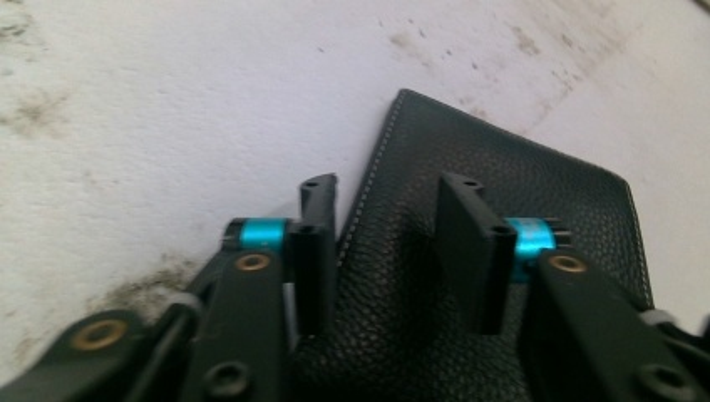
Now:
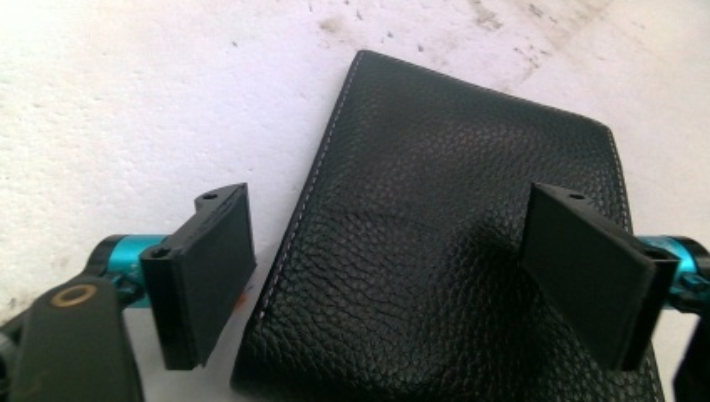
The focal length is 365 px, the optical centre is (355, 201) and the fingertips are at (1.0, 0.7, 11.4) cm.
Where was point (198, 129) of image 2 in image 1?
[297, 121]
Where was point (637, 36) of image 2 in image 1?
[650, 68]
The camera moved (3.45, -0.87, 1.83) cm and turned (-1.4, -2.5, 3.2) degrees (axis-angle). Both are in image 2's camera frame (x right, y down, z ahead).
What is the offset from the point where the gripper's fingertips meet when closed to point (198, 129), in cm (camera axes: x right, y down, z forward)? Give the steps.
Match in image 1: (297, 121)
Lens distortion: small
With the camera's turn undone = (297, 121) rotated by (1.4, 2.5, -3.2) degrees = (308, 115)
Shift in x = 308 − 198 = 110 px
Pixels from centre = 308 − 355 = -47 px
Depth = (focal length × move right − pixels from centre × move ahead) / shift = (365 × 3.45 − (-47) × 1.83) / 110 = (1259.25 − (-86.01)) / 110 = 1345.26 / 110 = 12.2 cm
Right of the camera = (x − centre x) × depth / focal length = (198 − 355) × 12.2 / 365 = -5.2 cm
Down from the camera = (y − centre y) × depth / focal length = (129 − 201) × 12.2 / 365 = -2.4 cm
From the fingertips = (right, down, depth) − fingertips = (-5.2, -2.4, 12.2) − (1.0, 0.7, 11.4) = (-6.2, -3.1, 0.8) cm
Between the fingers? no
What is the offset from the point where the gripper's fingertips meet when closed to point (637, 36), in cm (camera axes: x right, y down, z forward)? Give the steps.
Match in image 1: (650, 68)
Lens distortion: small
With the camera's turn undone = (650, 68) rotated by (1.4, 2.5, -3.2) degrees = (672, 35)
Shift in x = 672 − 637 = 35 px
Pixels from centre = 672 − 355 = 317 px
Depth = (focal length × move right − pixels from centre × move ahead) / shift = (365 × 3.45 − 317 × 1.83) / 35 = (1259.25 − 580.11) / 35 = 679.14 / 35 = 19.4 cm
Right of the camera ≈ 15.2 cm
Down from the camera ≈ -8.9 cm
From the fingertips = (right, down, depth) − fingertips = (15.2, -8.9, 19.4) − (1.0, 0.7, 11.4) = (14.2, -9.6, 8.0) cm
Between the fingers? no
